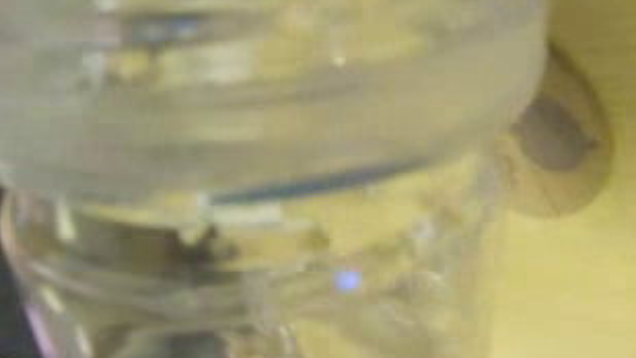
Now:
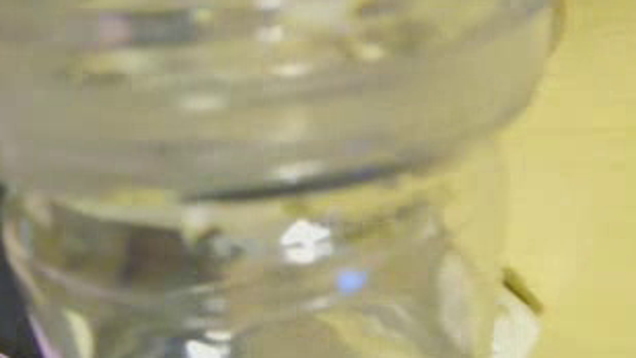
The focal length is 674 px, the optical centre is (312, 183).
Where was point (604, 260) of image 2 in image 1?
out of view
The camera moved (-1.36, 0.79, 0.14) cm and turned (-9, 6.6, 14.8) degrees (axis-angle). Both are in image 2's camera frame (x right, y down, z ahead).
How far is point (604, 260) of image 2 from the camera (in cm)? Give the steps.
Same point in image 1: out of view, so can't triangulate
Estimated depth ≈ 36.0 cm
